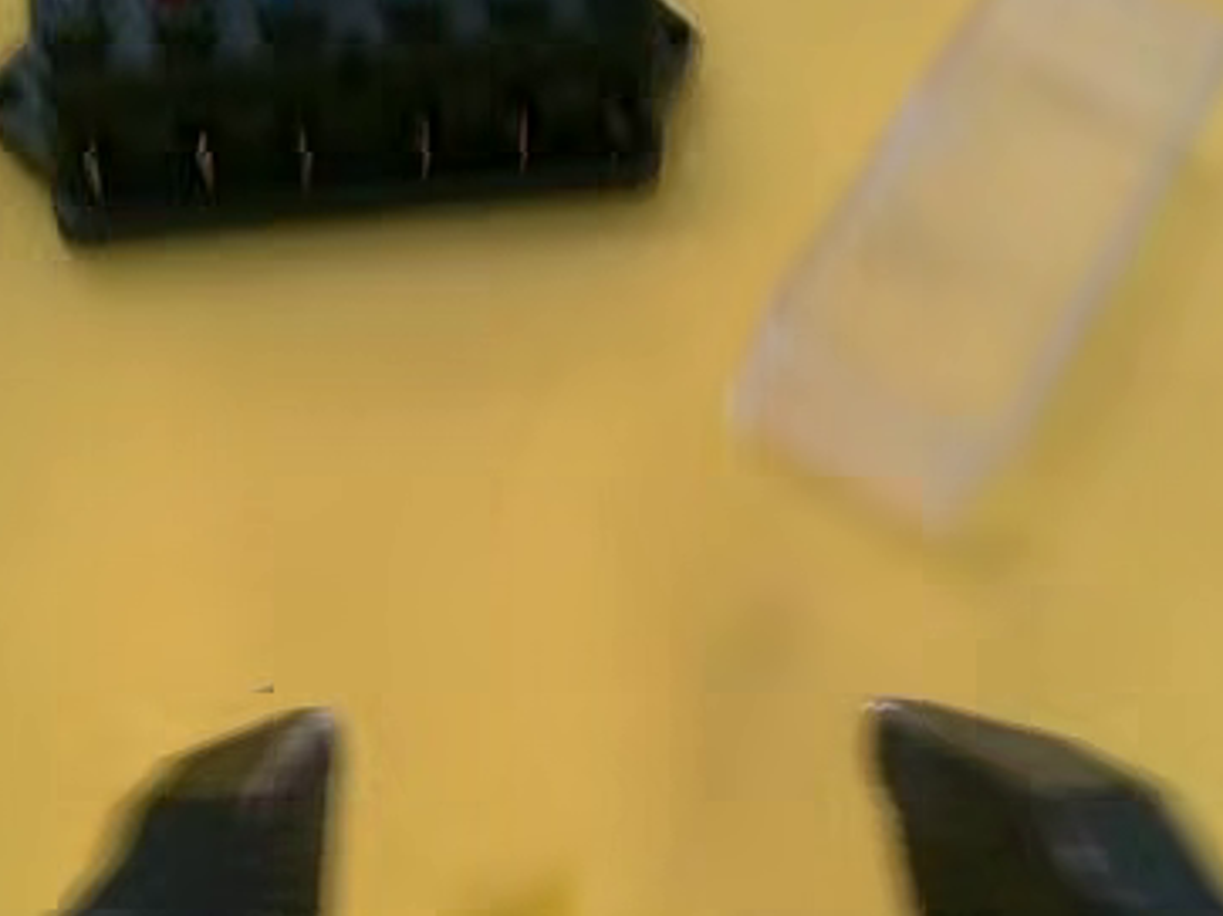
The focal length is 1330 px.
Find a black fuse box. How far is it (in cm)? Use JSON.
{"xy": [275, 45], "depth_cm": 17.1}
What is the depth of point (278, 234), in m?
0.191
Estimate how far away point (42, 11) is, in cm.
16.6
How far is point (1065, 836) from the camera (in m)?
0.072
